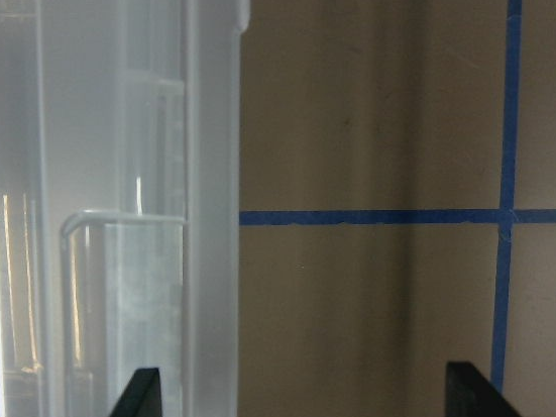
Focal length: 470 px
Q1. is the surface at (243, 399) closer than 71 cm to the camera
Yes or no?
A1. yes

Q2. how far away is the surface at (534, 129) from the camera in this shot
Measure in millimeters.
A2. It's 331 mm away.

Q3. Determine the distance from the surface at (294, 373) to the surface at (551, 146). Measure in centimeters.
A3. Around 24.3 cm.

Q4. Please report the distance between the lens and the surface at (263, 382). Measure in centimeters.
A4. Looks like 34.1 cm.

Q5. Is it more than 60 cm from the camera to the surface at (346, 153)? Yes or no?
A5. no

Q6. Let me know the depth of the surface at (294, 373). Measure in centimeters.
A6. Depth: 34.2 cm.

